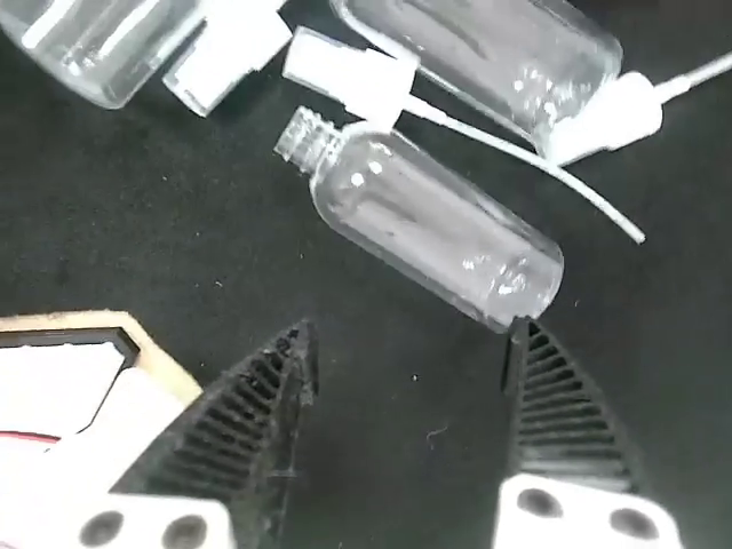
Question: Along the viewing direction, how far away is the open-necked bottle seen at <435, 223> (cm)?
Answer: 19.1 centimetres

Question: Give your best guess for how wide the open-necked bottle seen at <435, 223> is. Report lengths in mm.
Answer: 42 millimetres

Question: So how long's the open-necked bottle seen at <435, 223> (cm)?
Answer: 12.0 centimetres

